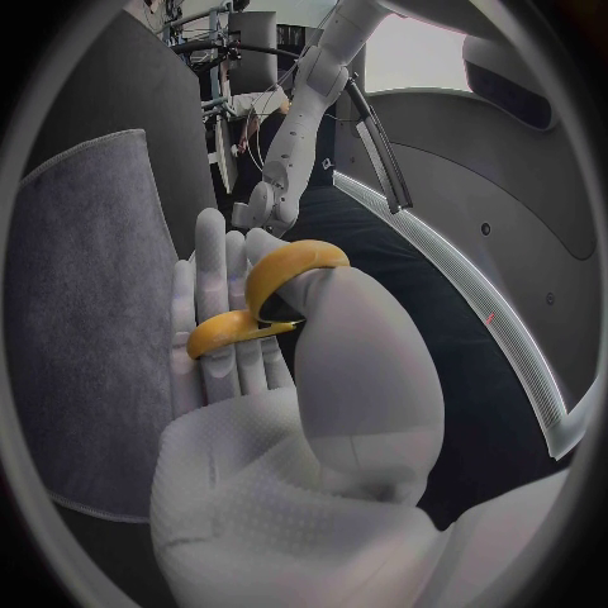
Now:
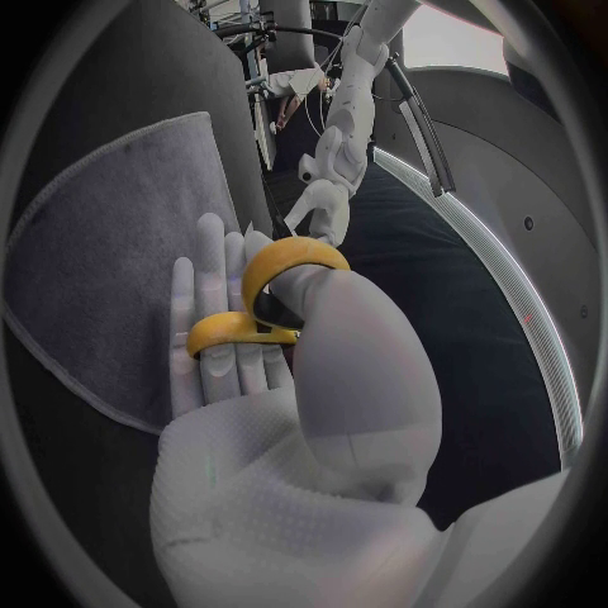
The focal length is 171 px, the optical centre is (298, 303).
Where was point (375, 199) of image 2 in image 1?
[334, 221]
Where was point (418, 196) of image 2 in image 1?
[376, 215]
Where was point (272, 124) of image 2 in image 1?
[234, 147]
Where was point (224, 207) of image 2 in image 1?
[156, 234]
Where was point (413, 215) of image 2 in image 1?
[372, 234]
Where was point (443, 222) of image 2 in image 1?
[402, 238]
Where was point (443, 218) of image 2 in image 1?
[401, 234]
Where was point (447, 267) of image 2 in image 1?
[408, 281]
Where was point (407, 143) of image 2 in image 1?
[364, 165]
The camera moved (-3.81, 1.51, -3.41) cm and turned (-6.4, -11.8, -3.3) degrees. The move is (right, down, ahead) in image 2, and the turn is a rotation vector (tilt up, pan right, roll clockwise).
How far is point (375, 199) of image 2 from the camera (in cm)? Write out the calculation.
In image 1: (334, 221)
Lens distortion: too large to triangulate
Depth ≈ 150.1 cm
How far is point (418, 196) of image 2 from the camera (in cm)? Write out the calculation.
In image 1: (376, 215)
Lens distortion: too large to triangulate
Depth ≈ 146.2 cm
